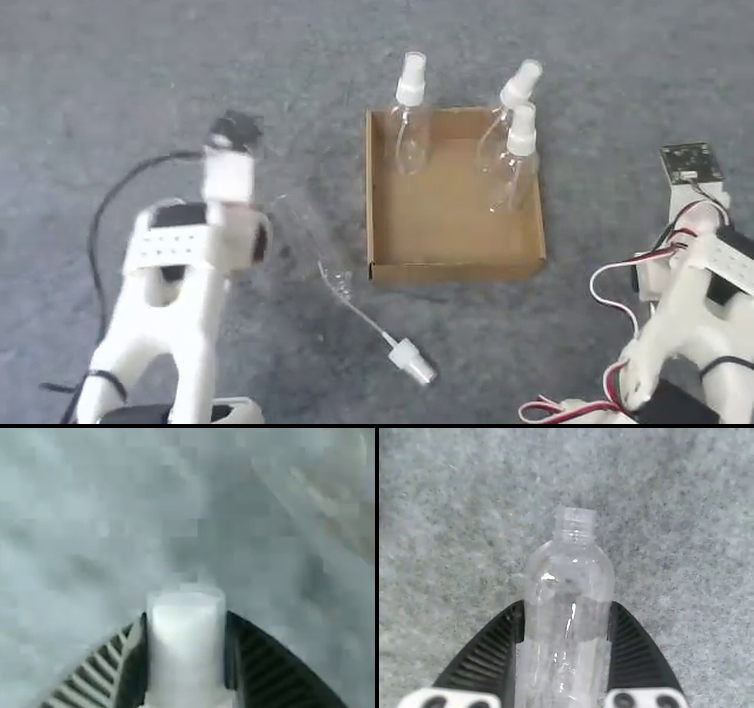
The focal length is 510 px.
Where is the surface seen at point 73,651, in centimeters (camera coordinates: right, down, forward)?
(-3.3, 2.4, 15.0)

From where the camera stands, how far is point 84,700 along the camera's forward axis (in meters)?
0.10

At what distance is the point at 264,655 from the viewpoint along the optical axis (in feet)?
0.38

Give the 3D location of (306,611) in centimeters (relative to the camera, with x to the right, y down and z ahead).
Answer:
(3.3, 1.2, 13.9)

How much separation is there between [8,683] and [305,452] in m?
0.11

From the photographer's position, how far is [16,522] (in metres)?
0.14

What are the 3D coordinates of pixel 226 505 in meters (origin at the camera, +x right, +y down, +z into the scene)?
(0.010, -0.017, 0.135)

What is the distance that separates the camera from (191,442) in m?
0.13

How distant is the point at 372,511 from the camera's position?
0.431 ft

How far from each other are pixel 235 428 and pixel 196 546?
33 mm

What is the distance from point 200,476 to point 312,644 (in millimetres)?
56

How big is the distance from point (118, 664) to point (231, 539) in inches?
1.87

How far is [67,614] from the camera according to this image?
0.15m

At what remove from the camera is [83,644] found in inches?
5.86

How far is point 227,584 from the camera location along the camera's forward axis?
0.14m

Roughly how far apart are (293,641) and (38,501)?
8.0 centimetres

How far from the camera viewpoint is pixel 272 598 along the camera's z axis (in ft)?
0.46
